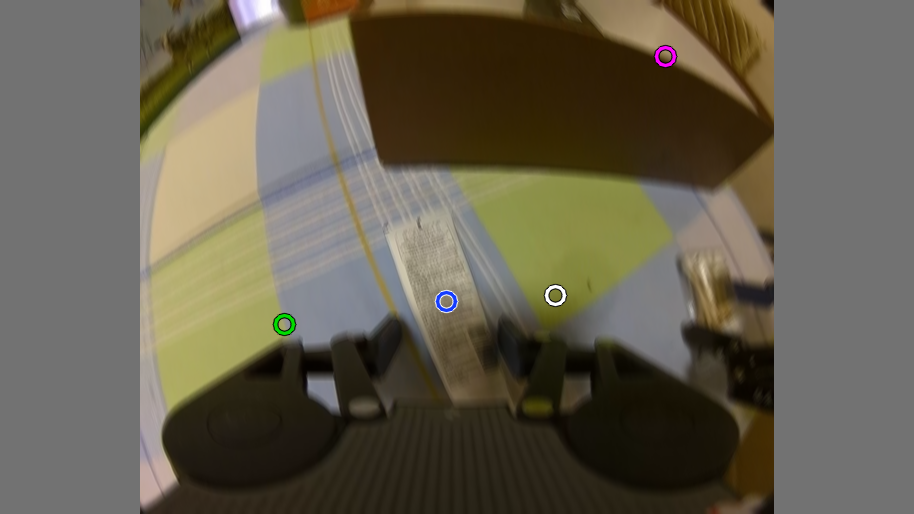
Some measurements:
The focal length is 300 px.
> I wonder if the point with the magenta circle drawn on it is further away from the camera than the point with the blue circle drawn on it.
Yes
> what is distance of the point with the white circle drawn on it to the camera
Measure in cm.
17.4
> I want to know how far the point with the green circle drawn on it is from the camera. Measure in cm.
16.1
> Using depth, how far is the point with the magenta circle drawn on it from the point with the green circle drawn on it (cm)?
49.3
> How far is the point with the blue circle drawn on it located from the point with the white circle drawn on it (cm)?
6.8
